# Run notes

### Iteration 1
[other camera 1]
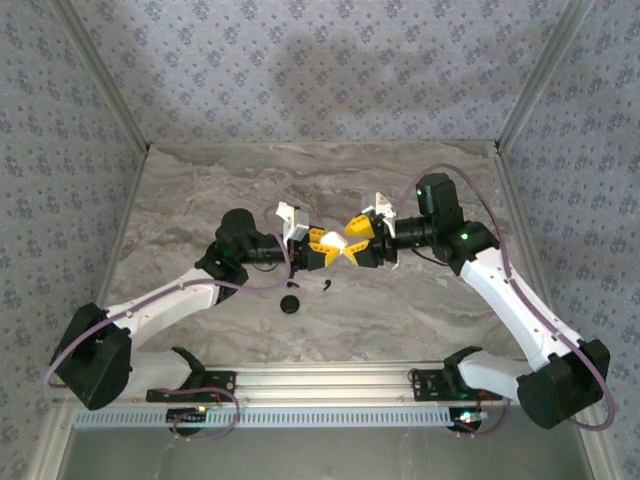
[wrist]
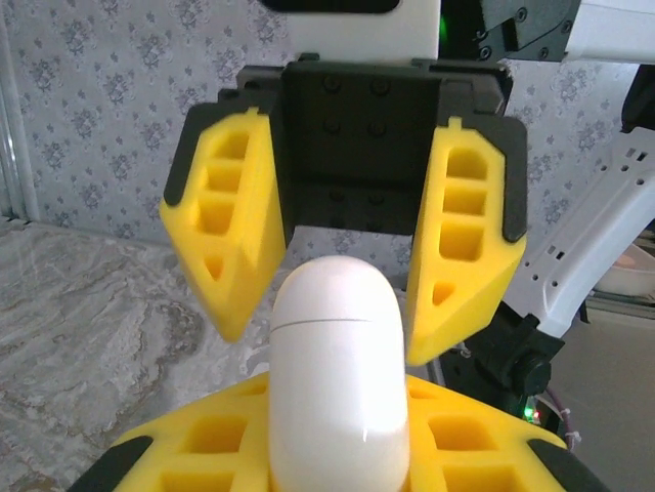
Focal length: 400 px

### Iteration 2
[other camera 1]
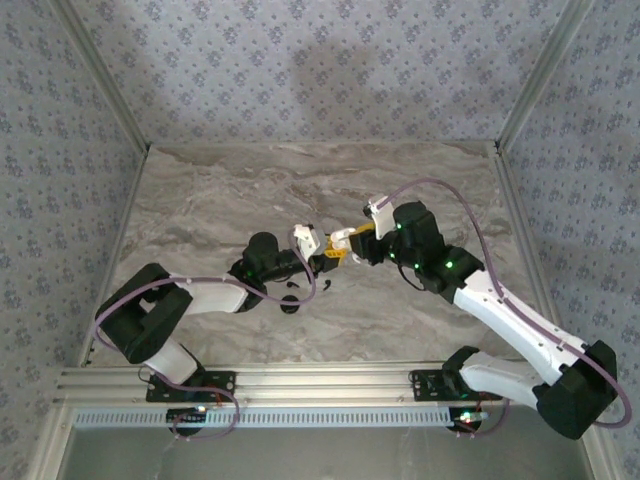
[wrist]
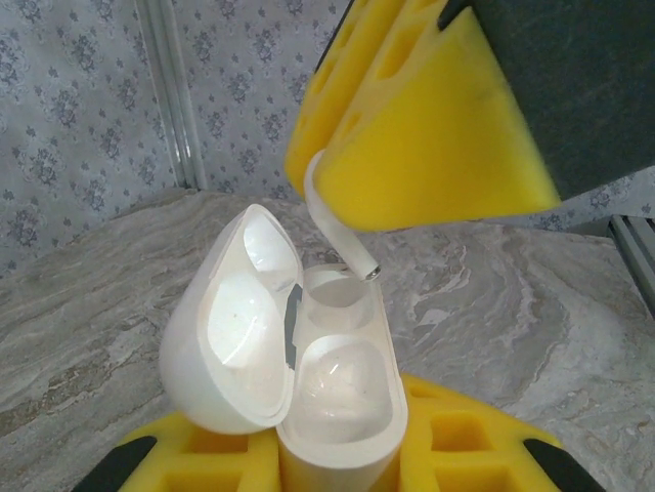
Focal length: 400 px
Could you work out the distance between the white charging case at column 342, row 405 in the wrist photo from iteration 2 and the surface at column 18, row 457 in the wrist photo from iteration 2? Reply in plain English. It comes to 32.7 cm.
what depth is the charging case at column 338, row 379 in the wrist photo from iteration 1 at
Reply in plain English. Somewhere near 5.4 cm.
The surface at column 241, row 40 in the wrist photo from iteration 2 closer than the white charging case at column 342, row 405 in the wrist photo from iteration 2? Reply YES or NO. NO.
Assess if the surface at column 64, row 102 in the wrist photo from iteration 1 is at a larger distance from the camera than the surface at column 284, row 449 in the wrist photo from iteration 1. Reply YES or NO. YES.
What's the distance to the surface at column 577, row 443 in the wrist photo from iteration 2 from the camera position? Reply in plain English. Roughly 27.5 cm.
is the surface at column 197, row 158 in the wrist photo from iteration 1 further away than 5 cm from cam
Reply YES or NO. YES.
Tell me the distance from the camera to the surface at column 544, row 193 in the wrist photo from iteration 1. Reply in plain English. About 67.6 cm from the camera.
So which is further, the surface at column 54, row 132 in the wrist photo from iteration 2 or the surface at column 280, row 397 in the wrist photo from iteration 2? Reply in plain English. The surface at column 54, row 132 in the wrist photo from iteration 2 is the more distant one.
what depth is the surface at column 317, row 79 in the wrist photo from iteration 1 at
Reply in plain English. It's roughly 13.1 cm from the lens.
